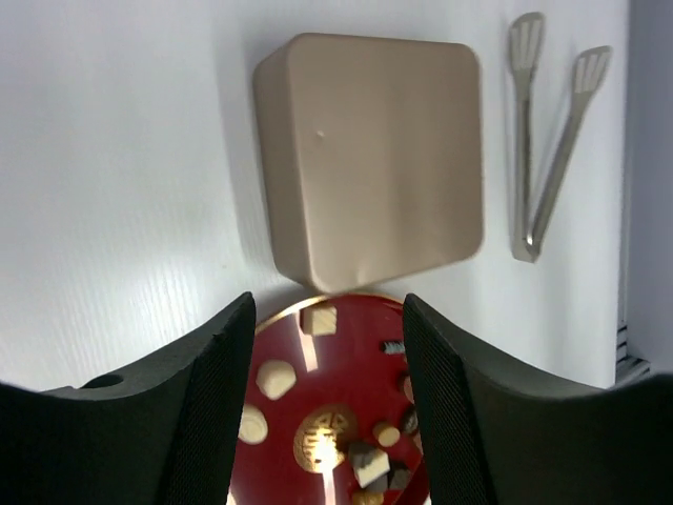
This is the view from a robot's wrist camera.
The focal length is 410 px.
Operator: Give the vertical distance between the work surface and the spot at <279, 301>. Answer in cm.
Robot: 0.0cm
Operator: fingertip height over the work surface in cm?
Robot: 20.1cm
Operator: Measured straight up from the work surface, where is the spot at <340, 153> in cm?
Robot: 6.6cm
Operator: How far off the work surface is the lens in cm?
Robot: 32.9cm
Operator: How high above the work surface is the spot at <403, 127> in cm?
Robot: 6.6cm
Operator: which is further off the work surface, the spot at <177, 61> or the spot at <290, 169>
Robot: the spot at <290, 169>
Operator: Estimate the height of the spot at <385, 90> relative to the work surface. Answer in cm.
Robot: 6.6cm
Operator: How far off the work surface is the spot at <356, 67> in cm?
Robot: 6.6cm
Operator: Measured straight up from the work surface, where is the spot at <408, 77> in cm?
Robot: 6.6cm
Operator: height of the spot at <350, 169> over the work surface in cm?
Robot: 6.6cm
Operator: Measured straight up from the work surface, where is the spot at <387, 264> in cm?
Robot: 6.7cm
